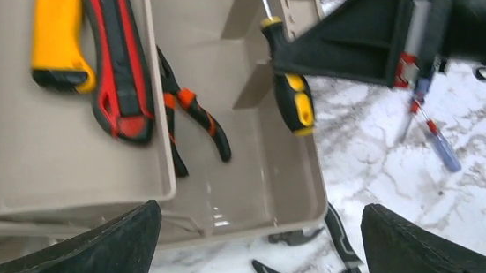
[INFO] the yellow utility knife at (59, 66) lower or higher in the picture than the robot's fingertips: higher
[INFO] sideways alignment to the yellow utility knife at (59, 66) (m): left 0.138
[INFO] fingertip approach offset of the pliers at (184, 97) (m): 0.227
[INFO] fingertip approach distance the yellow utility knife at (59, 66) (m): 0.116
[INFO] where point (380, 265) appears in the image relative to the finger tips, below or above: below
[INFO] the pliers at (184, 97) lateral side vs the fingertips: left
